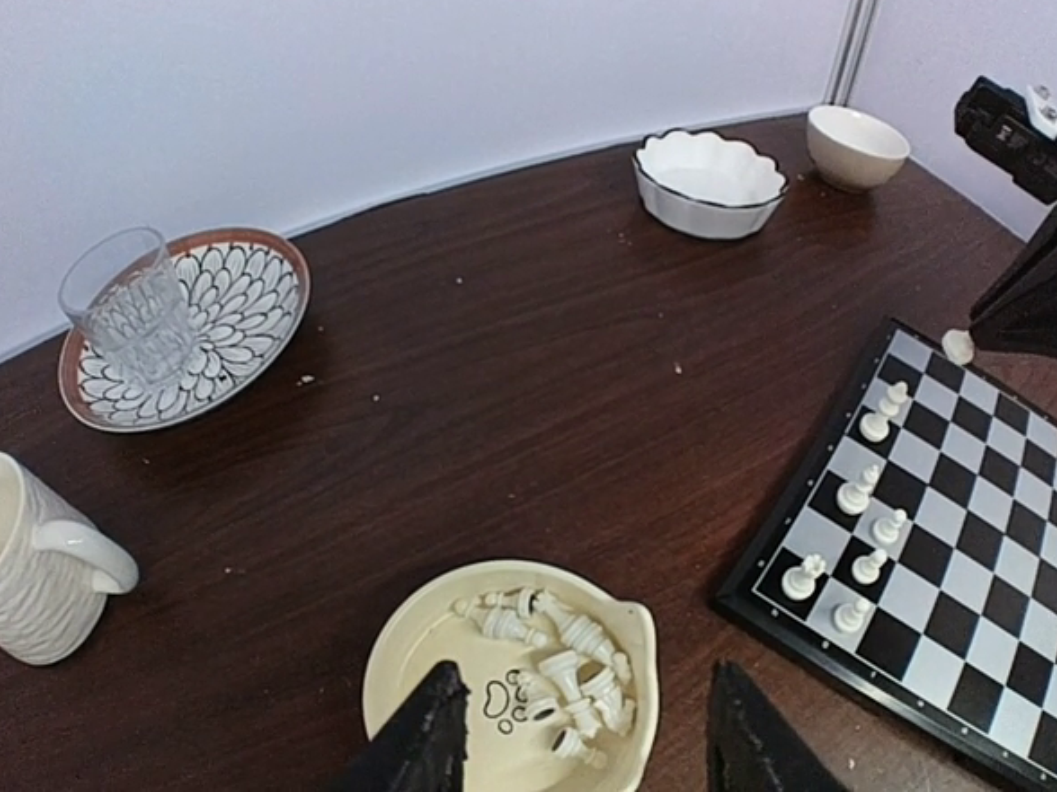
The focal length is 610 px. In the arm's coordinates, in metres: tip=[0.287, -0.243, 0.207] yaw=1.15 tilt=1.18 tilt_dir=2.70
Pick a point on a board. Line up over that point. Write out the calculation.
Board: pixel (994, 640)
Going straight down, the gripper lands at: (563, 784)
Gap right in the picture ≈ 0.240 m
Gap up in the picture ≈ 0.051 m
Picture right, in the arm's axes = (cos(yaw), sin(yaw)) = (cos(1.15), sin(1.15)) = (0.408, 0.913)
Picture up, in the arm's axes = (-sin(yaw), cos(yaw)) = (-0.913, 0.408)
Move = gap right · picture right + gap up · picture up = 0.240 · (0.408, 0.913) + 0.051 · (-0.913, 0.408) = (0.051, 0.240) m
Target = tip + move = (0.287, -0.243) + (0.051, 0.240) = (0.338, -0.003) m
Length of the move = √(0.051² + 0.240²) = 0.245 m
Lined up before moving (within 0.02 m)? 0.245 ≥ 0.02, so no
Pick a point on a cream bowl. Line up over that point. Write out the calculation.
Cream bowl: pixel (723, 209)
Going straight down, the gripper lands at: (563, 784)
Gap right in the picture ≈ 0.117 m
Gap up in the picture ≈ 0.397 m
Picture right, in the arm's axes = (cos(yaw), sin(yaw)) = (cos(1.15), sin(1.15)) = (0.408, 0.913)
Picture up, in the arm's axes = (-sin(yaw), cos(yaw)) = (-0.913, 0.408)
Move = gap right · picture right + gap up · picture up = 0.117 · (0.408, 0.913) + 0.397 · (-0.913, 0.408) = (-0.315, 0.269) m
Target = tip + move = (0.287, -0.243) + (-0.315, 0.269) = (-0.028, 0.026) m
Length of the move = √((-0.315)² + 0.269²) = 0.414 m
Lined up before moving (within 0.02 m)? 0.414 ≥ 0.02, so no
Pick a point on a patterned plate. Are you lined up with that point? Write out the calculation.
Patterned plate: pixel (245, 279)
Going straight down, the gripper lands at: (563, 784)
Gap right in the picture ≈ -0.263 m
Gap up in the picture ≈ 0.321 m
Picture right, in the arm's axes = (cos(yaw), sin(yaw)) = (cos(1.15), sin(1.15)) = (0.408, 0.913)
Picture up, in the arm's axes = (-sin(yaw), cos(yaw)) = (-0.913, 0.408)
Move = gap right · picture right + gap up · picture up = -0.263 · (0.408, 0.913) + 0.321 · (-0.913, 0.408) = (-0.400, -0.109) m
Target = tip + move = (0.287, -0.243) + (-0.400, -0.109) = (-0.113, -0.352) m
Length of the move = √((-0.400)² + (-0.109)²) = 0.415 m
Lined up (within 0.02 m)? 0.415 ≥ 0.02, so no
